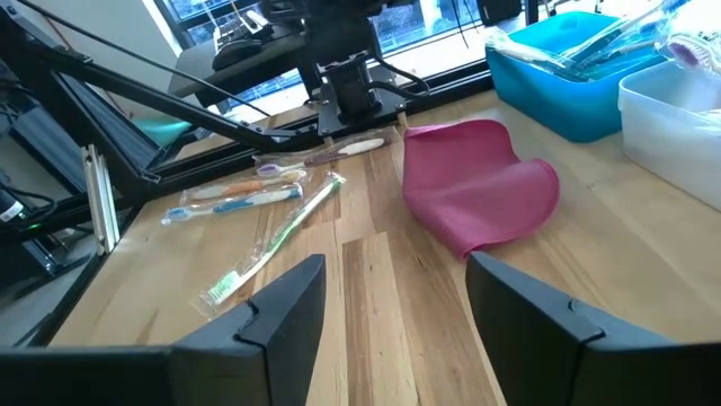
The straight-line distance between the gripper tips and the blue bin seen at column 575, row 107 is 0.308 m.
